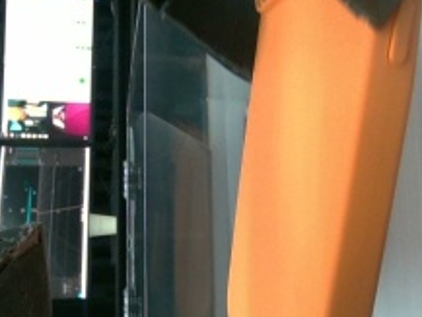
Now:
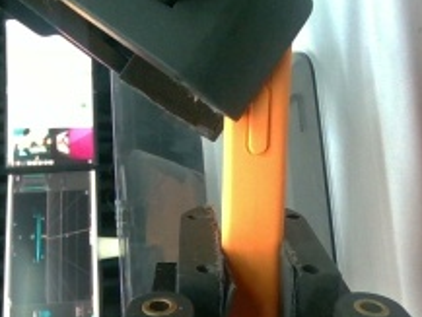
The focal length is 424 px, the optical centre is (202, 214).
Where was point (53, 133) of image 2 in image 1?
[49, 106]
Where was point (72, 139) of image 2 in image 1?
[69, 114]
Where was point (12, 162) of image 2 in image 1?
[6, 133]
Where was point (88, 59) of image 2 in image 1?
[89, 33]
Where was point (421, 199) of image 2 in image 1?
out of view
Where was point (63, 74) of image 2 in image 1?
[63, 47]
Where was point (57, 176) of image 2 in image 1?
[51, 150]
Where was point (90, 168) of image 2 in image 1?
[85, 145]
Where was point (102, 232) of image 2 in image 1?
[93, 209]
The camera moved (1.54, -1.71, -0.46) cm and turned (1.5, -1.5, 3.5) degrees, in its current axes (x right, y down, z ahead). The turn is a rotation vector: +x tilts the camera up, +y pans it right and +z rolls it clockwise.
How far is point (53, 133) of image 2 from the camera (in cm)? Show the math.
Match in image 1: (49, 106)
Lens distortion: small
Without the rotation = (49, 106) rotated by (-1.5, 1.5, -3.5) degrees = (56, 128)
Parallax in y = 128 - 133 = -5 px, too small to triangulate
Estimated depth ≈ 164.8 cm
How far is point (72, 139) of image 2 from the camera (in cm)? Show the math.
Match in image 1: (69, 114)
Lens distortion: small
Without the rotation = (69, 114) rotated by (-1.5, 1.5, -3.5) degrees = (76, 134)
Parallax in y = 134 - 139 = -5 px, too small to triangulate
Estimated depth ≈ 165.3 cm
